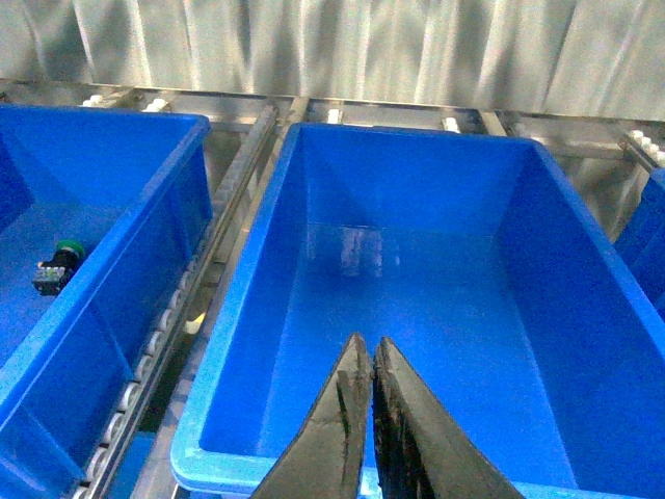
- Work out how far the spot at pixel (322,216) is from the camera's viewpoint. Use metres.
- 0.713 metres
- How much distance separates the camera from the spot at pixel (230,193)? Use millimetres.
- 696 millimetres
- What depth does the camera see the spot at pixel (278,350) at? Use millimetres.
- 509 millimetres
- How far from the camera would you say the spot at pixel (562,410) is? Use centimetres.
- 43.5 centimetres
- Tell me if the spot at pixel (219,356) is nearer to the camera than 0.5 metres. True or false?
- true
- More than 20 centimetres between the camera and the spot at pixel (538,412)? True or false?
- true
